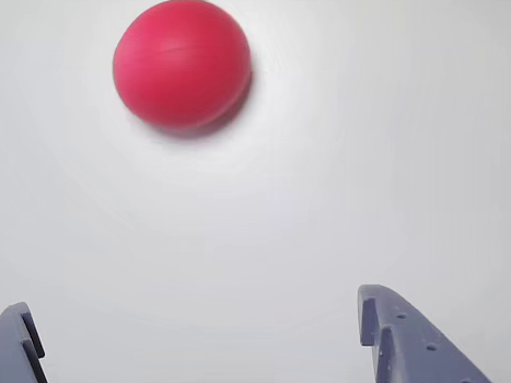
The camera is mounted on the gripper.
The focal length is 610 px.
### Any idea how wide the red ball is? Tell me briefly.
I'd estimate 5.8 cm.

### From the camera, how far is the red ball? Tell me briefly.
Roughly 22.4 cm.

